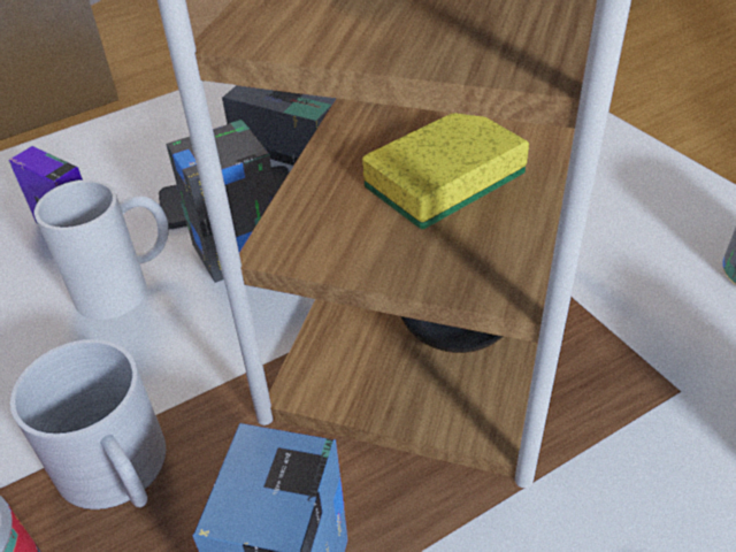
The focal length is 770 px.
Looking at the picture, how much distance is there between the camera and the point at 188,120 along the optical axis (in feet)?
1.381

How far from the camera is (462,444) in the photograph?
1.892 ft

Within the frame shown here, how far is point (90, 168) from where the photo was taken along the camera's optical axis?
88.5cm

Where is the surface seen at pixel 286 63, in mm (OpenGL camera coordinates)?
(-41, 106, -385)

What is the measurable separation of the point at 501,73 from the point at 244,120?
53.8 cm

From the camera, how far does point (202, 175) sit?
446 mm

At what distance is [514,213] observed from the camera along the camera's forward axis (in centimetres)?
53.1

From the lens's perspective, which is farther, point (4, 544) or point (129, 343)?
point (129, 343)

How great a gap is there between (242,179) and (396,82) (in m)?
0.331

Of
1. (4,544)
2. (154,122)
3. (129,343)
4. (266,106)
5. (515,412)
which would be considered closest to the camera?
(4,544)

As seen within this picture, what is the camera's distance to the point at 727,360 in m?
0.646

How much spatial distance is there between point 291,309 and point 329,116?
185 mm

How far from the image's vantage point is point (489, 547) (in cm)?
53.5

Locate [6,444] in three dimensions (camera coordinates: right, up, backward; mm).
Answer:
(-290, -135, -614)

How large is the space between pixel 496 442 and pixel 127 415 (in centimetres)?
26.9

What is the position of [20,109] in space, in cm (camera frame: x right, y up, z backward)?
(-111.2, 53.1, -244.9)

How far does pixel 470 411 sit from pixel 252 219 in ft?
0.888

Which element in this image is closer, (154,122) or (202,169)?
(202,169)

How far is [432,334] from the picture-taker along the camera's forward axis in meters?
0.652

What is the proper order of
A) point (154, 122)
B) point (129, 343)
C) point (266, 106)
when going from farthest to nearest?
point (154, 122) → point (266, 106) → point (129, 343)

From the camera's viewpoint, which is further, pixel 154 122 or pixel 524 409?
pixel 154 122

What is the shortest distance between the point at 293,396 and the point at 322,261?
0.516ft

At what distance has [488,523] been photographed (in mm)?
548
